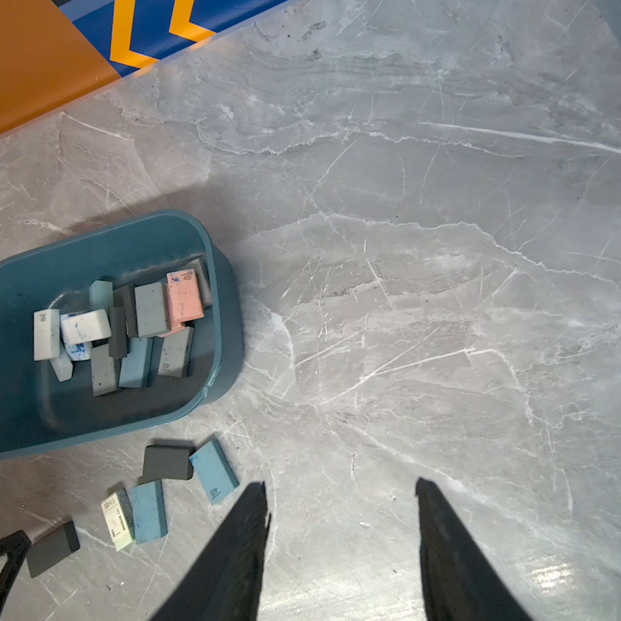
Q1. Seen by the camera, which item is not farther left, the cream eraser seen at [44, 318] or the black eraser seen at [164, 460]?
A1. the black eraser

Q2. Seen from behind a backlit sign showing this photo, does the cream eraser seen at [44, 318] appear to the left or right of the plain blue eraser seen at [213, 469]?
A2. right

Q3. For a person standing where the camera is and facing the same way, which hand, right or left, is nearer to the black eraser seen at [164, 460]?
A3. left

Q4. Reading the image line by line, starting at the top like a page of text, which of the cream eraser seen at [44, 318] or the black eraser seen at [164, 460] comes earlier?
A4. the cream eraser

